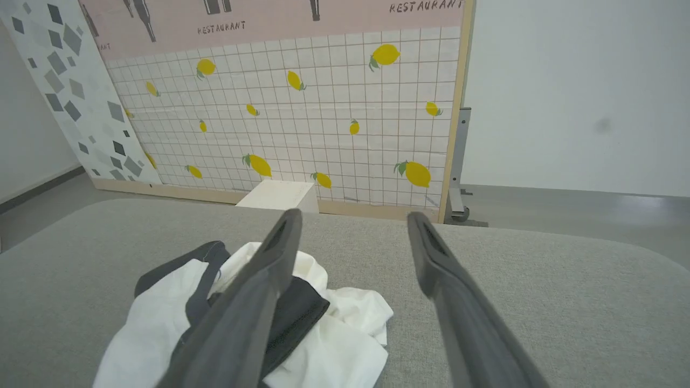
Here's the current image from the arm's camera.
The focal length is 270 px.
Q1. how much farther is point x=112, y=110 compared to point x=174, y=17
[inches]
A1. approx. 10.4in

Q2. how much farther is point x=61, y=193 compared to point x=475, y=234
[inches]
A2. approx. 41.4in

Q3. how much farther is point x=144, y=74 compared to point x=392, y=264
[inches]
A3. approx. 23.9in

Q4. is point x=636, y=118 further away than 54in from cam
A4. nope

